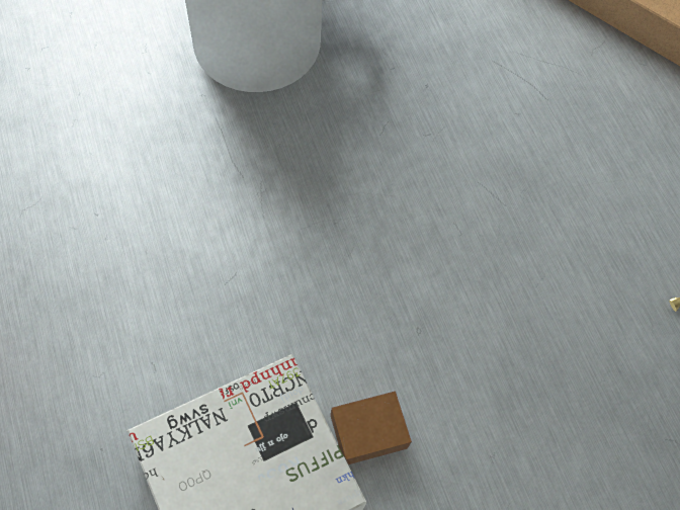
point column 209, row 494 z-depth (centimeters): 35.4
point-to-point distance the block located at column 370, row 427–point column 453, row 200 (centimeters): 14.2
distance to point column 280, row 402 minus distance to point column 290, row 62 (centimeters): -9.2
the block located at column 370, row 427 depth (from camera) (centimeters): 38.3
